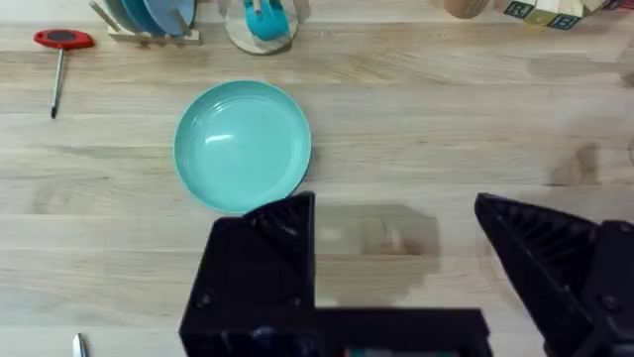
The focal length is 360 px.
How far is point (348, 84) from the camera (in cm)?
49.8
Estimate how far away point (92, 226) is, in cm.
46.9
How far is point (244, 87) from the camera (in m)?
0.481
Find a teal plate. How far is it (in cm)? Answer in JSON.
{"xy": [243, 132], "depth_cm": 48.2}
